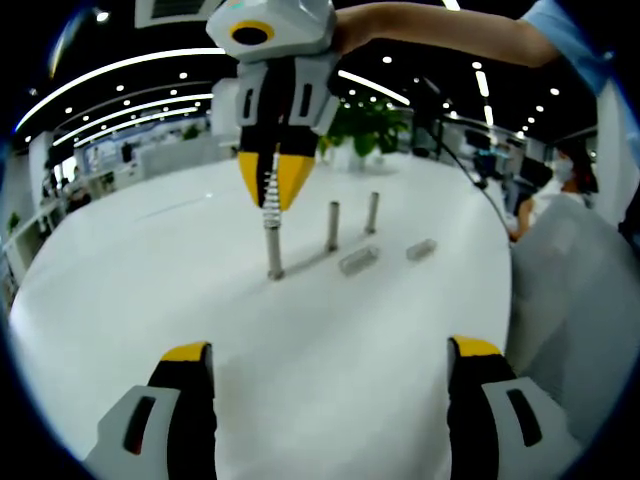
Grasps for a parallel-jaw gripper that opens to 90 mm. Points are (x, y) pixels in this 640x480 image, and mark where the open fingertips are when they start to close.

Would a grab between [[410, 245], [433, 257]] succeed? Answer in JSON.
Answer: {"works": true}

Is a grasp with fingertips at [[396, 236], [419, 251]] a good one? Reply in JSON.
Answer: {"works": false, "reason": "finger_hits_object"}

